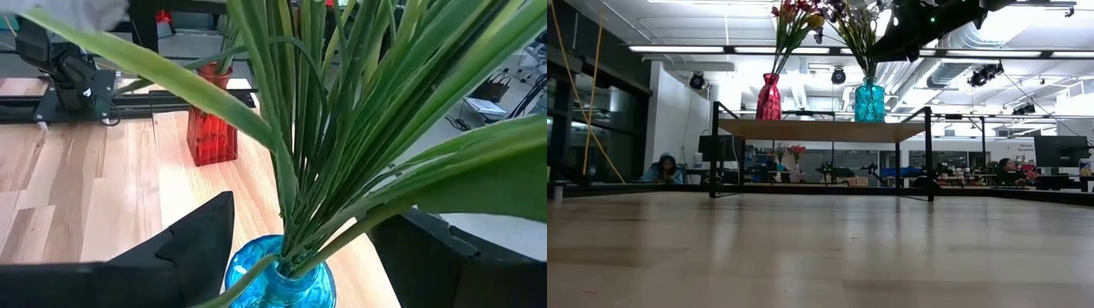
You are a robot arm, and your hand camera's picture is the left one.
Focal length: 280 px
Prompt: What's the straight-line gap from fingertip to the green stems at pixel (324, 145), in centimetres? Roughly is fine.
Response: 3 centimetres

